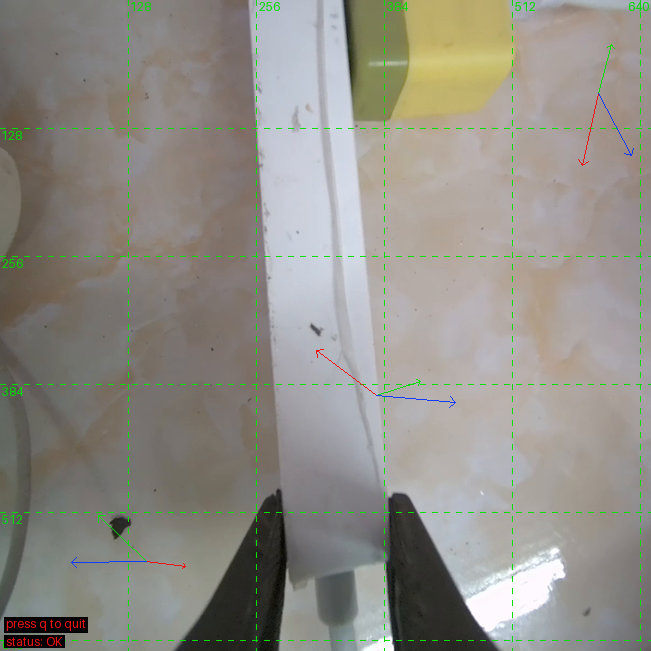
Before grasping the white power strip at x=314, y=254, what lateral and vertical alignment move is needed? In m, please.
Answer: 0.004 to the left; 0.061 up
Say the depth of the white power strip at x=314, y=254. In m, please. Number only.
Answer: 0.086
